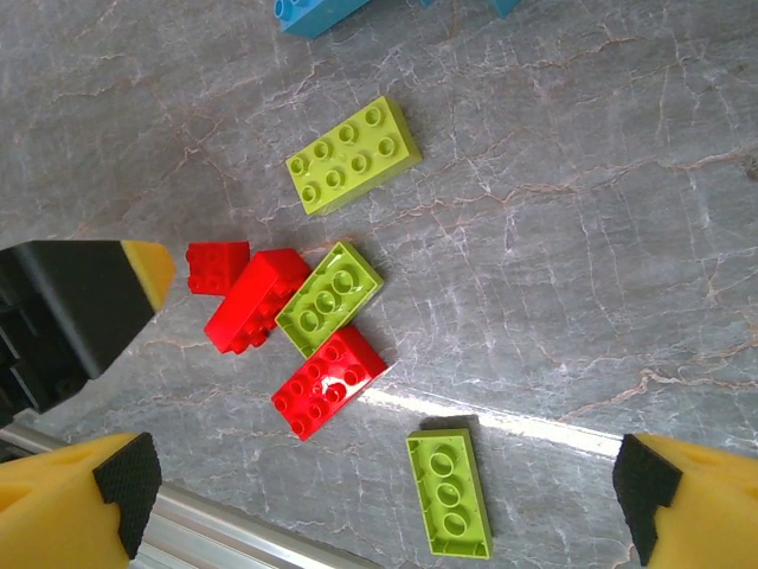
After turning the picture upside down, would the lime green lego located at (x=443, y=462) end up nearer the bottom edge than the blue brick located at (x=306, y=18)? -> no
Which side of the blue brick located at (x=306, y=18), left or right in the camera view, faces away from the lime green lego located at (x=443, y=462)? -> left
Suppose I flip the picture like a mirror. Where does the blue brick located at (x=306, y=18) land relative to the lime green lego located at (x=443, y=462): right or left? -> right
